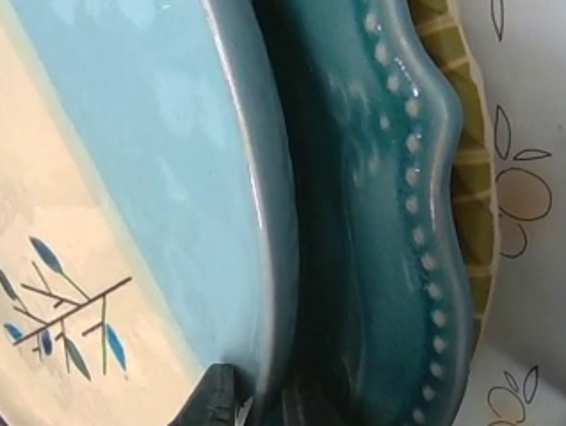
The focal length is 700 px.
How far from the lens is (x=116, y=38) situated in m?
0.127

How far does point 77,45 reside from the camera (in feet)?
0.453

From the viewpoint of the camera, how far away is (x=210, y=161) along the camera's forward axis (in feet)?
0.387

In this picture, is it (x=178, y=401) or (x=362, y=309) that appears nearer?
(x=362, y=309)

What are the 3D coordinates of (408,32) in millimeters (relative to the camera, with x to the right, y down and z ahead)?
(16, -23, 95)

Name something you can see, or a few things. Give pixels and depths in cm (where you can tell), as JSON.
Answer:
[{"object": "teal plate", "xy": [358, 123], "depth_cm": 10.5}, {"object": "straw-yellow plate", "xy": [460, 88]}]

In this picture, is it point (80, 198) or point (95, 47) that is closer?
point (95, 47)

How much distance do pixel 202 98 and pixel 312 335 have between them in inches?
1.90

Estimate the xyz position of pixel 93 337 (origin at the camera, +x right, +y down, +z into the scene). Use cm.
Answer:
(-4.9, 3.2, 17.9)

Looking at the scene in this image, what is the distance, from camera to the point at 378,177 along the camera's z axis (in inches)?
4.12

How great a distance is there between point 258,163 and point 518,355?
83mm

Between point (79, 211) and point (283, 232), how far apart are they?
7.0 centimetres

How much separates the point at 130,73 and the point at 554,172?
0.269 feet

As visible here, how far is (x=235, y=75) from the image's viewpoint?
10.5 centimetres

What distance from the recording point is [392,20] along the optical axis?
0.311 ft

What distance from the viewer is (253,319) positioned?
0.403ft

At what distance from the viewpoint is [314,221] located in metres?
0.121

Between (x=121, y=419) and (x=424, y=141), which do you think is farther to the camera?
(x=121, y=419)
